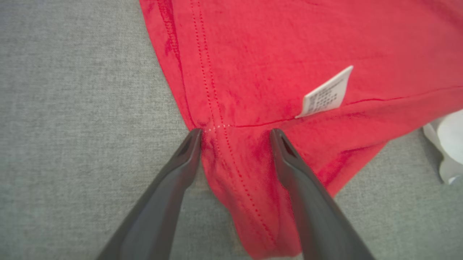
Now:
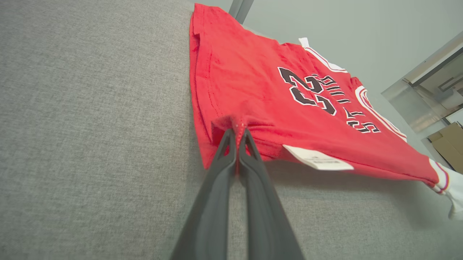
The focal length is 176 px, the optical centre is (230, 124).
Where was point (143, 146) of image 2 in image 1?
[159, 142]
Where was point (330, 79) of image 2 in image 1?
out of view
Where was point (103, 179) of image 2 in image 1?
[121, 195]
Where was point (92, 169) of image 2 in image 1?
[105, 185]
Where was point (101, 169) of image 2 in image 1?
[115, 182]
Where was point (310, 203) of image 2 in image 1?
[408, 181]
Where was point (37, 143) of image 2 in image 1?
[34, 163]
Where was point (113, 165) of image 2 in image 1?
[128, 175]
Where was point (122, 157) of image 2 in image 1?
[136, 162]
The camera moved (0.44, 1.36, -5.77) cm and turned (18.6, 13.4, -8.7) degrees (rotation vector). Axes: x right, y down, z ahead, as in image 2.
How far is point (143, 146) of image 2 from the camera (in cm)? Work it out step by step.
In image 1: (159, 142)
Lens distortion: small
Corrected for the turn = (159, 142) rotated by (-18.6, -13.4, 8.7) degrees = (88, 194)
Disparity in x = 88 - 143 = -55 px
Pixels from centre = 88 - 230 = -142 px
Depth = (focal length × move right - pixels from centre × move ahead) / disparity = (176 × 0.44 - (-142) × (-5.77)) / (-55) = (77.44 - 819.34) / (-55) = -741.9 / (-55) = 13.5 cm
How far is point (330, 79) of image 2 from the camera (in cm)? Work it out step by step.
In image 1: out of view, so can't triangulate
Estimated depth ≈ 35.8 cm
